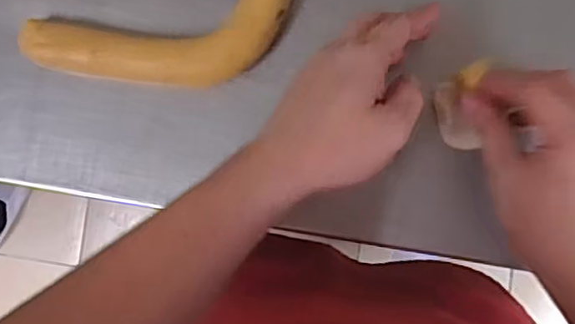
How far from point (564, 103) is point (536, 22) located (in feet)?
0.537

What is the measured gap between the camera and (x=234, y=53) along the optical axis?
47.7 cm

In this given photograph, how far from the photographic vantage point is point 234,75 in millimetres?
483

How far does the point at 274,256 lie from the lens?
0.622 metres

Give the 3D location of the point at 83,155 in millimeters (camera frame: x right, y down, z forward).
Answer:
(-171, -5, 517)

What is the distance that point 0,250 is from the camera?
141.6cm

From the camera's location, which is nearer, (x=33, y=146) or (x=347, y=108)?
(x=347, y=108)

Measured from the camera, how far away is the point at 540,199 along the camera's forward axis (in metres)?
0.381

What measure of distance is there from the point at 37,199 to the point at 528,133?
4.214 ft

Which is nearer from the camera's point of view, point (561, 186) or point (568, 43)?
point (561, 186)

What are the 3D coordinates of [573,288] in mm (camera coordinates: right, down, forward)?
(163, 72, 371)

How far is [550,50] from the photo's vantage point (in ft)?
1.676

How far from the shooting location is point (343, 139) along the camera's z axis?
14.38 inches

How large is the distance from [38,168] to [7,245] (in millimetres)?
1027

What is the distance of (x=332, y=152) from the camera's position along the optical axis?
365 mm

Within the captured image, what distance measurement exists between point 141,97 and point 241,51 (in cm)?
9.3

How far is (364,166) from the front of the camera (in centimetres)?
37.2

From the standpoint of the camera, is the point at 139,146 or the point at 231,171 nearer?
the point at 231,171

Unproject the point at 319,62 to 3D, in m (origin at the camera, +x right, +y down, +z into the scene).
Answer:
(0.019, -0.061, 0.385)

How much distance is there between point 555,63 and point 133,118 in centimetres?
34.0

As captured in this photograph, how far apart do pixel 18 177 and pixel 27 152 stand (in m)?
0.022
